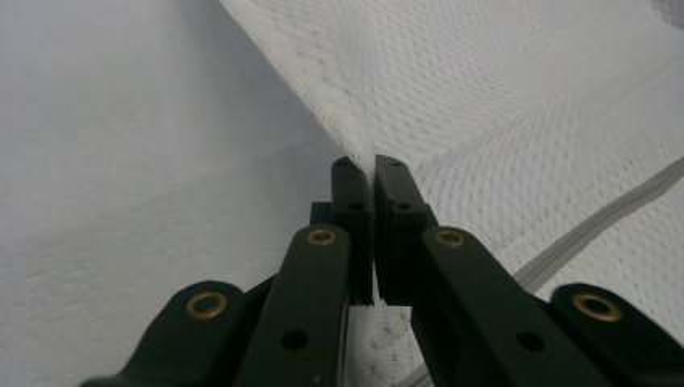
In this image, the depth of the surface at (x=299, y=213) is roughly 12 cm.
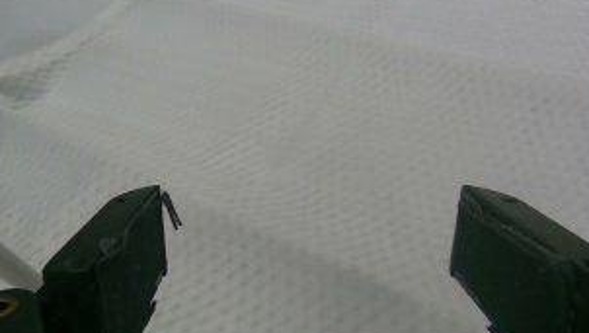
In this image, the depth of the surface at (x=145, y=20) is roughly 32 cm.
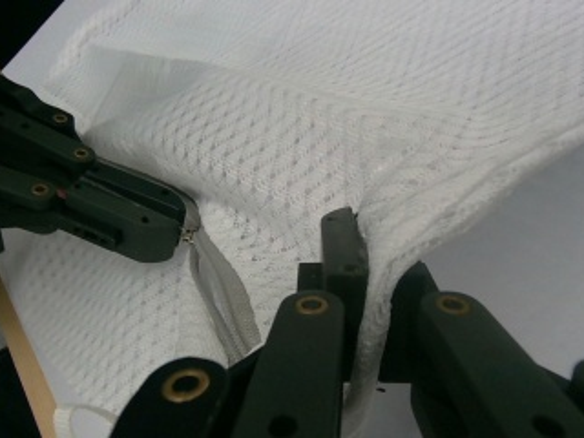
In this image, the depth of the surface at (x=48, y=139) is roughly 16 cm.
